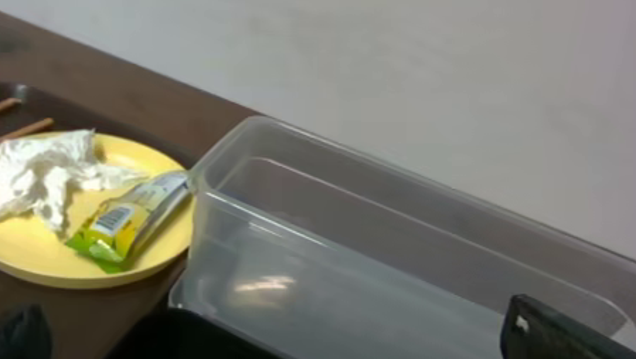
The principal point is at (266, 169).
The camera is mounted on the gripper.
Along the camera's axes (x right, y down, z forward), how many inches is the white tissue from the gripper's fingertips in x, in y, and in z? Make each value positive if it lies on that axis's positive side of the fingertips. Answer: (-6.8, -1.5, 10.5)
